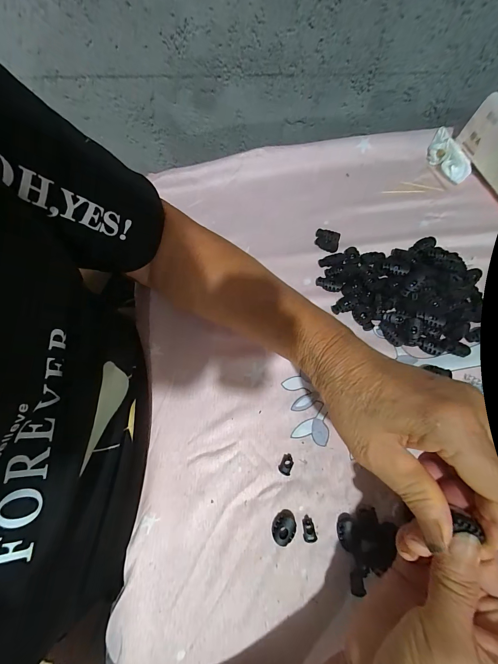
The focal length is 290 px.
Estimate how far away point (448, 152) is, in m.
0.40
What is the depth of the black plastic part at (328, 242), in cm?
35.8
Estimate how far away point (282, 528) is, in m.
0.24
